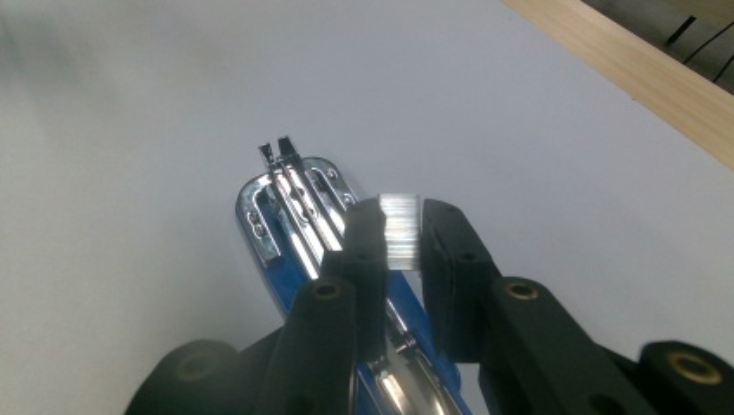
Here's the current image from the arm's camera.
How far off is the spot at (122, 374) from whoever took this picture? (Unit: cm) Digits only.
15.4
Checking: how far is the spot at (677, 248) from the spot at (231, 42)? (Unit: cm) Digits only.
30.5
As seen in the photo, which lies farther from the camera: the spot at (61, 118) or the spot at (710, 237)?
spot at (61, 118)
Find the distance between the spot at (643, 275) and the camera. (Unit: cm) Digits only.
18.4
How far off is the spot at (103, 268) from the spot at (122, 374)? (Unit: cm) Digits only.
5.2
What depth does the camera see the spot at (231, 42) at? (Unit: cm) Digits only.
27.1
